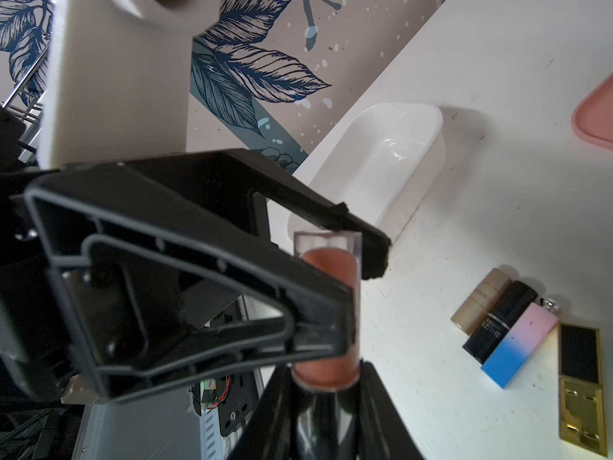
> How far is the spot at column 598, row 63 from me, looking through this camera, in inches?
About 10.6 inches
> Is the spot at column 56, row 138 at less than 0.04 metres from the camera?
No
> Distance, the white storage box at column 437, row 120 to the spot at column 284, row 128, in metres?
About 0.379 metres
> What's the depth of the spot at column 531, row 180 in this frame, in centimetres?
About 26.3 centimetres
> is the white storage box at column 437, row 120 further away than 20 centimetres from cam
Yes
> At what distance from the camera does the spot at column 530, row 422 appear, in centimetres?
About 19.2 centimetres
